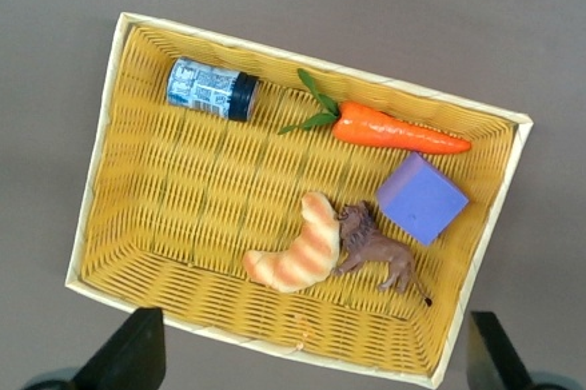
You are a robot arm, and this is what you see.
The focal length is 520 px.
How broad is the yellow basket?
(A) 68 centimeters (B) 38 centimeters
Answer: B
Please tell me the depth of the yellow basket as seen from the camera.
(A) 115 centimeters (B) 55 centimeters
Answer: B
